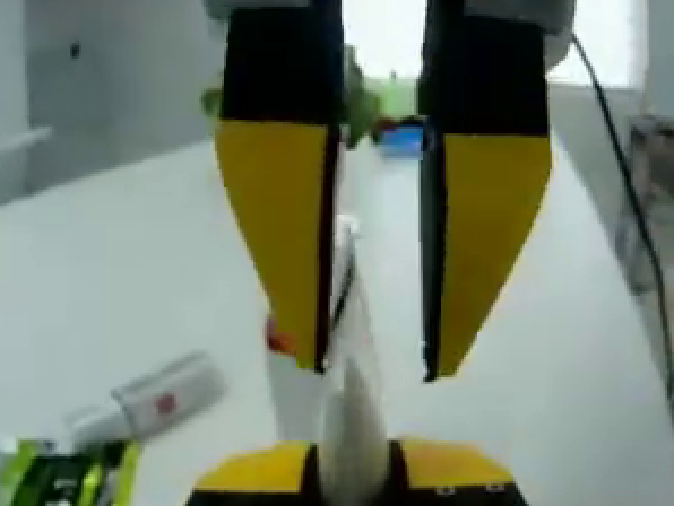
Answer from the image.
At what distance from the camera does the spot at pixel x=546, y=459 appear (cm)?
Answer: roughly 26 cm
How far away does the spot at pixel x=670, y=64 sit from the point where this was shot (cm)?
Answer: roughly 176 cm
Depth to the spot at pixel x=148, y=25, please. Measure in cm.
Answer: roughly 258 cm
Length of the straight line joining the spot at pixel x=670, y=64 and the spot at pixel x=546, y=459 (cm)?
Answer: roughly 233 cm
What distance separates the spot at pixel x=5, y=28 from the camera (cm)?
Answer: roughly 212 cm
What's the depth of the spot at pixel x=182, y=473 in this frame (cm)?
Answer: roughly 27 cm
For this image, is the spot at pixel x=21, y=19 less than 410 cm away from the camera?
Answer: yes
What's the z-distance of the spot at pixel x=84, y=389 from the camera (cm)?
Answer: roughly 34 cm
